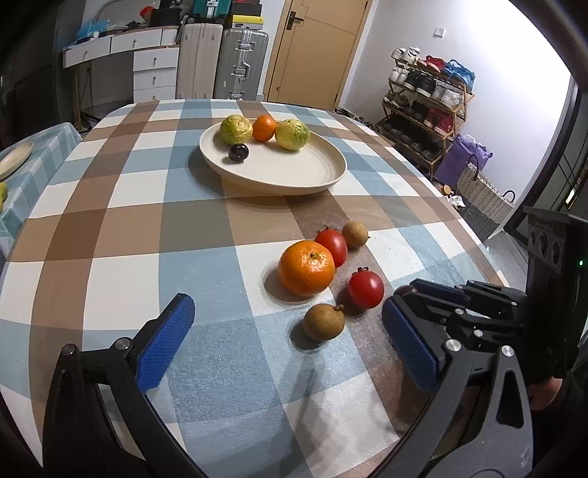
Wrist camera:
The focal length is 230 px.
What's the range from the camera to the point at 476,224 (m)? 0.874
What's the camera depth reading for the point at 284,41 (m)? 1.653
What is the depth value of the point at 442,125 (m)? 1.169
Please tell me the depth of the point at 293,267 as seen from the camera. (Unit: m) 0.151
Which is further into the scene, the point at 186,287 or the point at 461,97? point at 461,97
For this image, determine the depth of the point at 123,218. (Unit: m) 0.175
